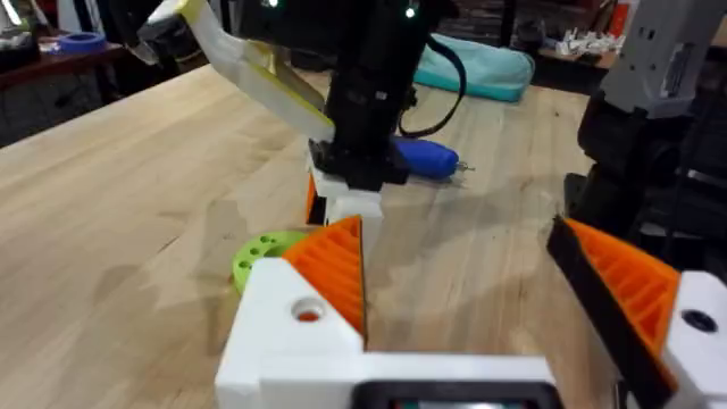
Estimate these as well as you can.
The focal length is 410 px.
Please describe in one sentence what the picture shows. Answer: The picture shows a close view past a gripper's open jaws toward a wooden work surface, where another robotic arm reaches down near a few small objects.
Is it the surface at (436, 306) or the surface at (100, 178) that's closer to the camera? Answer: the surface at (436, 306)
Which one is less deep in the scene, the surface at (48, 103) or the surface at (349, 266)? Answer: the surface at (349, 266)
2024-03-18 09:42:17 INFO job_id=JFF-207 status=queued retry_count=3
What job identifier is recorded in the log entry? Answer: The identifier is JFF-207.
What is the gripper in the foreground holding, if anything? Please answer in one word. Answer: Nothing
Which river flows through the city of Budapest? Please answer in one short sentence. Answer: The Danube flows through Budapest.
Check whether the distance from the camera to the blue screwdriver seen at (426, 158) is below 0.26 m. (yes/no) Answer: no
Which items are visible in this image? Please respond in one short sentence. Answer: A wooden table, robotic arms with orange-padded grippers, a green object with holes, a blue-handled tool and a teal pouch are visible.
